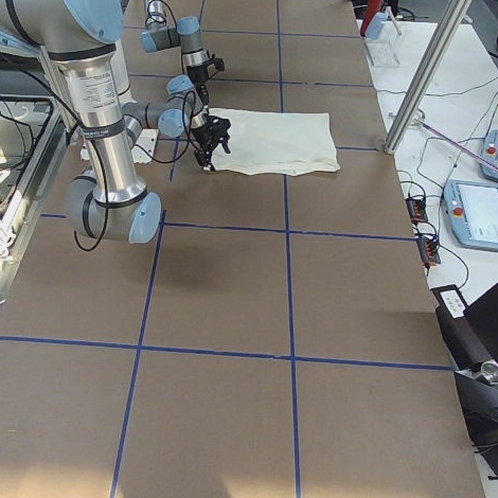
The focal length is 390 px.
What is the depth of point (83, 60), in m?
0.64
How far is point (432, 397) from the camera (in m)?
0.95
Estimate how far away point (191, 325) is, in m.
1.06
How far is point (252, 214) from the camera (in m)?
1.27
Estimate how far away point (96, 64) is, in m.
0.67
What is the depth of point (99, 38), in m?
0.63
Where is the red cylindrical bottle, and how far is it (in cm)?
(374, 5), 198.1 cm
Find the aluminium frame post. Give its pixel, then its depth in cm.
(455, 10), 102.1 cm
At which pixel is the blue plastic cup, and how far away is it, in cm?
(374, 25), 194.7 cm
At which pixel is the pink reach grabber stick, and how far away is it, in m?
(420, 121), 1.685 m
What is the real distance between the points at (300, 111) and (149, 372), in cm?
114.6
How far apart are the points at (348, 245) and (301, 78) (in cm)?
87.5
